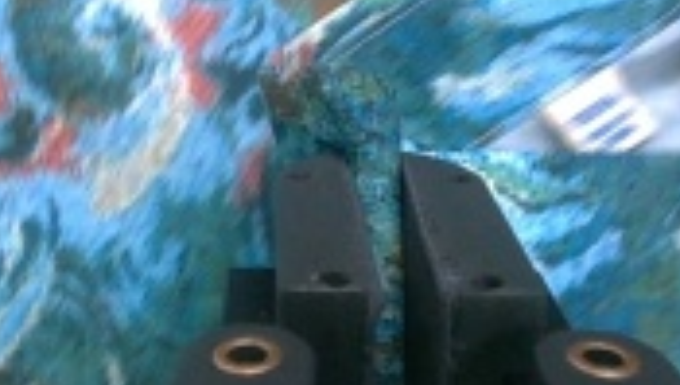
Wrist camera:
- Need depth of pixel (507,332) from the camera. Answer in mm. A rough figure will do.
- 79 millimetres.
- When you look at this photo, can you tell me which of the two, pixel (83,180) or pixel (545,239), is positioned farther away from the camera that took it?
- Pixel (83,180).
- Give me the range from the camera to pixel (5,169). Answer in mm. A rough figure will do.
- 128 millimetres.
